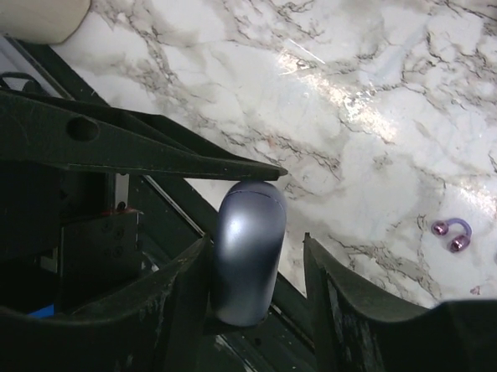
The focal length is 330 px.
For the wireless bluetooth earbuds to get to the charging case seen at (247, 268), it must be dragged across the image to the left.
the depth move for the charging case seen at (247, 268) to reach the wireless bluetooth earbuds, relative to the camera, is farther
